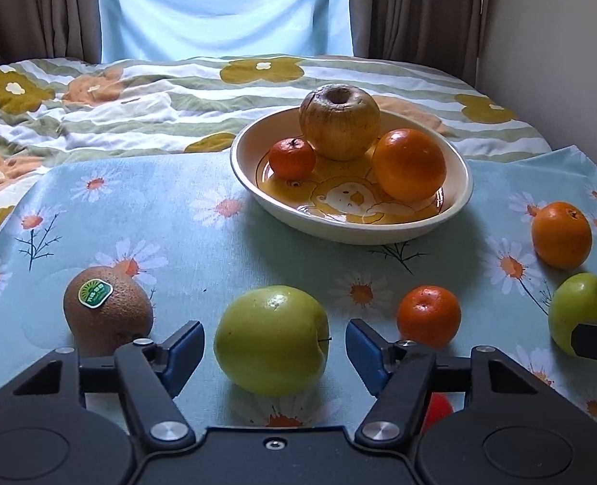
Is the flowered quilt seen at (x=40, y=115) nearer the camera than the yellow-green apple seen at (x=272, y=338), or is it the reverse? the yellow-green apple
Is the small mandarin seen at (x=291, y=158) nearer the camera than the point at (x=229, y=390), or is it the reverse? the point at (x=229, y=390)
Is the kiwi seen at (x=107, y=309) nearer the camera than the brownish apple seen at (x=339, y=121), or is it the reverse? the kiwi
Is the cream bowl seen at (x=353, y=232) nearer the camera than the point at (x=514, y=379), or is it the reverse? the point at (x=514, y=379)
Is the point at (x=530, y=63) nearer the camera than the point at (x=514, y=109), or is it the reverse? the point at (x=530, y=63)
Is the point at (x=454, y=70) nearer the camera than the point at (x=470, y=204), or is it the reverse? the point at (x=470, y=204)
I need to know: is the point at (x=505, y=413) over 14cm from the camera? Answer yes or no. no
So how far is the point at (x=454, y=70) from the yellow-green apple seen at (x=272, y=338)? 157.3cm
